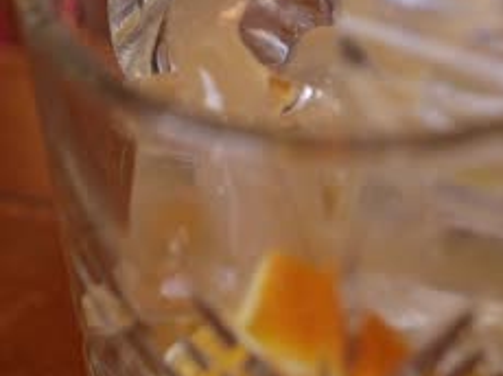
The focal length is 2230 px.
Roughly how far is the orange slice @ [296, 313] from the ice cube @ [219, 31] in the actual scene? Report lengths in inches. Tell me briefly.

Estimated: 2.2 inches.

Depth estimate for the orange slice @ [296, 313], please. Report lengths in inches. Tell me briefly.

Approximately 11.7 inches.

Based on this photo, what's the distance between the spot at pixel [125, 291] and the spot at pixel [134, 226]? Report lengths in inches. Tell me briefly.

Roughly 0.4 inches in a straight line.

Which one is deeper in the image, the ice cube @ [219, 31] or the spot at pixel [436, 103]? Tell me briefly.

The ice cube @ [219, 31] is more distant.

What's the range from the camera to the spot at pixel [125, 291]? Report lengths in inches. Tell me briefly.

The depth is 12.4 inches.

